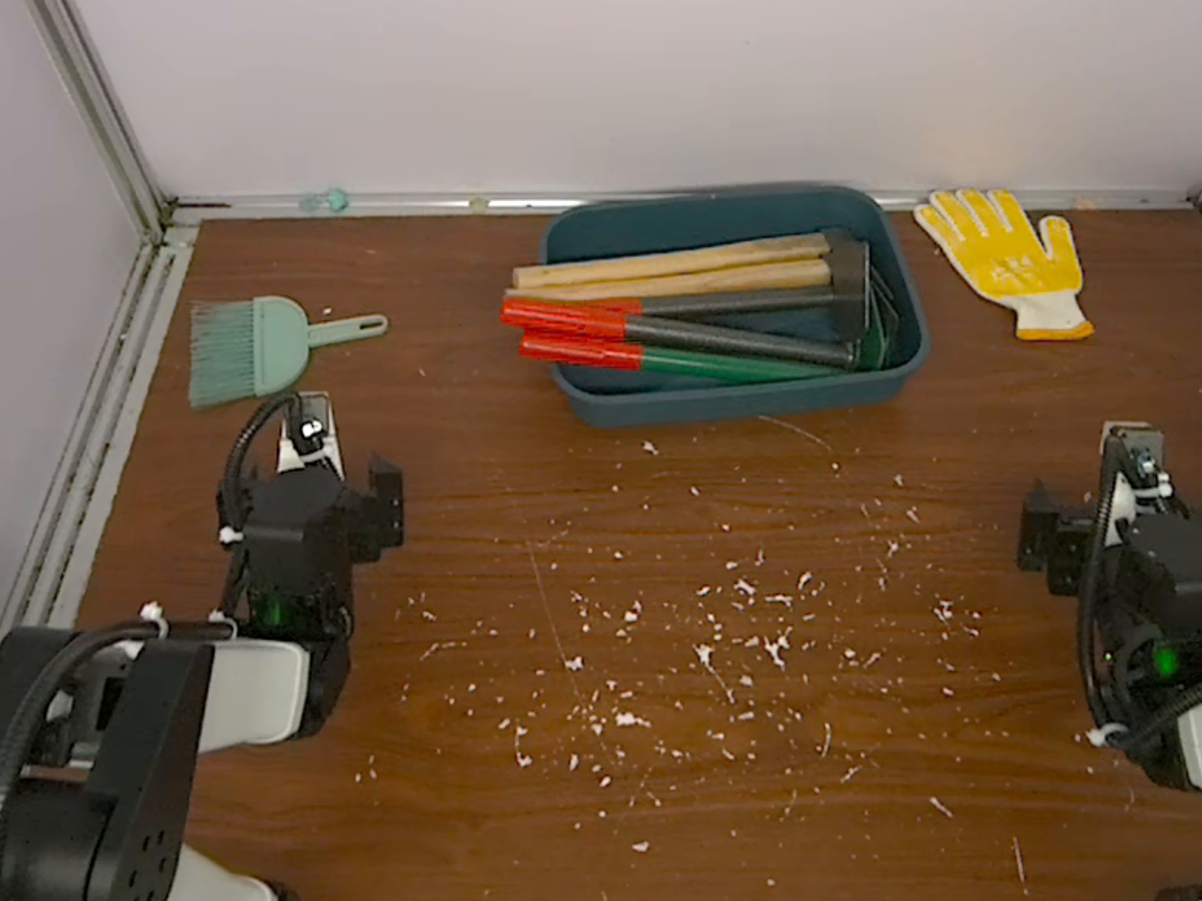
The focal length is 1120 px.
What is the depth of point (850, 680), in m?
0.895
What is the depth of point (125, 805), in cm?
45.5
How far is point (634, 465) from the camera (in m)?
1.026
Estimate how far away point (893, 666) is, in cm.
90.4
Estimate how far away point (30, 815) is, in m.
0.454
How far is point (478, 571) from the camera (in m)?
0.958
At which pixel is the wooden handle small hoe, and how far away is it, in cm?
(845, 266), 113.5 cm
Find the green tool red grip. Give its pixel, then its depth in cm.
(560, 353), 99.5 cm
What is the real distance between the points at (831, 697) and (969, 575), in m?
0.169
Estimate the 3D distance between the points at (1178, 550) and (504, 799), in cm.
51.2
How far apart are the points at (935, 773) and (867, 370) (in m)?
0.351
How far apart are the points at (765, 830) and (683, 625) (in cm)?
16.8
